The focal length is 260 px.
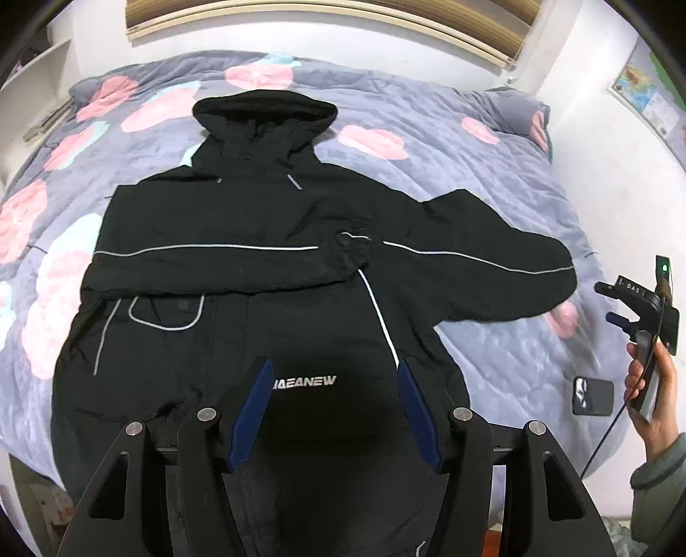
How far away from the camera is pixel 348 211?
38.6 cm

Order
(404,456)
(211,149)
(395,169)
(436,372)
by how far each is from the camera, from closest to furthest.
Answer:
(404,456), (436,372), (211,149), (395,169)

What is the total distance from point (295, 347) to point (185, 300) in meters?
0.16

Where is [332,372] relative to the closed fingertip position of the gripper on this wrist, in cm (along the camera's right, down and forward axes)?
(-0.4, 5.6, 16.2)

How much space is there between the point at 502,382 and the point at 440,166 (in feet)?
1.52

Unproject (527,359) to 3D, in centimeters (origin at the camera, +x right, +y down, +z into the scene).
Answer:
(32.2, 11.4, 35.2)

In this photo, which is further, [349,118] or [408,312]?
[349,118]

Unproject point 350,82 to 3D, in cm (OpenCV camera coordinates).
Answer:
(4.2, -64.6, 62.5)

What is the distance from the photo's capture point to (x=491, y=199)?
1.653 feet

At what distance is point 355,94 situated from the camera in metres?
0.61

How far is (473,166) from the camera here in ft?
1.80

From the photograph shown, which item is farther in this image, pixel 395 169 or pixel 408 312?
pixel 395 169

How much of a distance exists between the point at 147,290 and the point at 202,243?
0.330ft

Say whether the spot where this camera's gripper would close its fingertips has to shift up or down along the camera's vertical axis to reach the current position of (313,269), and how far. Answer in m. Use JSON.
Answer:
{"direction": "up", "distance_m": 0.063}

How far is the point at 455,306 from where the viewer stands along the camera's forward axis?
0.35 meters

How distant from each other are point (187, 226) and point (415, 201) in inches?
14.99

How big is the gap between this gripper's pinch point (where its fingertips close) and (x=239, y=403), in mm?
60

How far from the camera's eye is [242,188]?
387 mm

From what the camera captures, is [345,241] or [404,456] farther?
[345,241]

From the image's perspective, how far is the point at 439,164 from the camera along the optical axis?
1.709ft

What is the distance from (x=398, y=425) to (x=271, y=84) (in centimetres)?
86.6

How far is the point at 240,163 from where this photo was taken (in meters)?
0.40

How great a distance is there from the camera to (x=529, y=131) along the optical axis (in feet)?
1.94

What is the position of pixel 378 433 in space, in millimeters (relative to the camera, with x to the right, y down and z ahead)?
(47, 160, 267)

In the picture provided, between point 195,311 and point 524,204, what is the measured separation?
74.0 cm

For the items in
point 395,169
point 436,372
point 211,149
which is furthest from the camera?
point 395,169

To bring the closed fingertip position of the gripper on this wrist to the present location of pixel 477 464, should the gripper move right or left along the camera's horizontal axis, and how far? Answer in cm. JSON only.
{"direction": "right", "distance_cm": 3.8}
